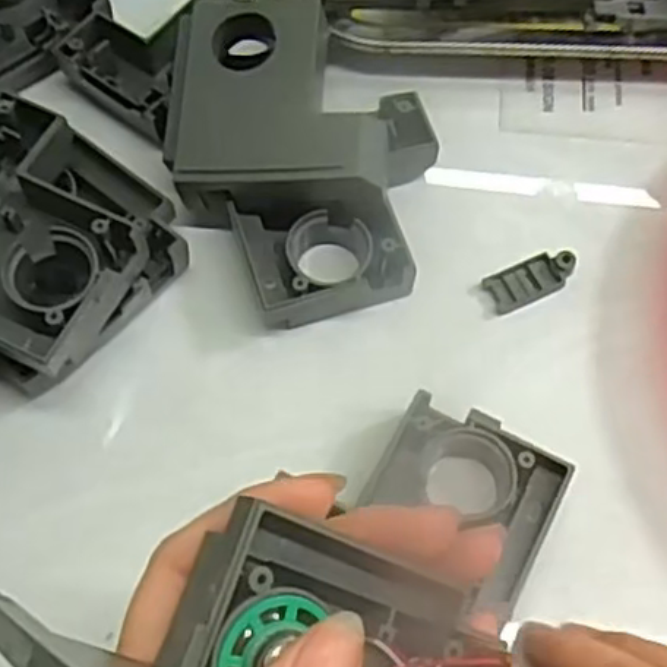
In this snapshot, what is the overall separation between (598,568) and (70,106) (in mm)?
267

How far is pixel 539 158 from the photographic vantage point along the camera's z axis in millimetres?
364

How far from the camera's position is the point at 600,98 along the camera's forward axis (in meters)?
0.378

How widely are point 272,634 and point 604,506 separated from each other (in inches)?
6.38

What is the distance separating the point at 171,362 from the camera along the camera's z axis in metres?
0.323

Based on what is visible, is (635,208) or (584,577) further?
(635,208)

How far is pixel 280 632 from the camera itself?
0.183 meters

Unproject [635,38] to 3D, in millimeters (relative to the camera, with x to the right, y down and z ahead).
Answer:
(123, -120, 368)

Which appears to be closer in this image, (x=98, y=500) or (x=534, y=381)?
(x=98, y=500)

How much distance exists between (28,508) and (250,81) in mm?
168

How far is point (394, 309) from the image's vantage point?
0.333 meters

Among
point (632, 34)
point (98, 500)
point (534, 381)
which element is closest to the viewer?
point (98, 500)

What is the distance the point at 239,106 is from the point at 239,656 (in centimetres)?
20.9

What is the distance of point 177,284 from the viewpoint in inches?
13.27

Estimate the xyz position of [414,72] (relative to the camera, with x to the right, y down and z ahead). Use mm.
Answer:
(34, -110, 381)

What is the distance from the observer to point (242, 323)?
33.2 cm

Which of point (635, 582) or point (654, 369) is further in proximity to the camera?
point (654, 369)

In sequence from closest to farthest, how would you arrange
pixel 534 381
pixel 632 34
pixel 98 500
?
1. pixel 98 500
2. pixel 534 381
3. pixel 632 34

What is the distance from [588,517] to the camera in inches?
12.02

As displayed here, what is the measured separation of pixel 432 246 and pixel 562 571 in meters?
0.127

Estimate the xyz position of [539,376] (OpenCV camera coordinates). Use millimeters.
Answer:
(74, 16, 326)

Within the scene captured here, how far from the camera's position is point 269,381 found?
321mm

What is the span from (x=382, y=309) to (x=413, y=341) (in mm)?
17
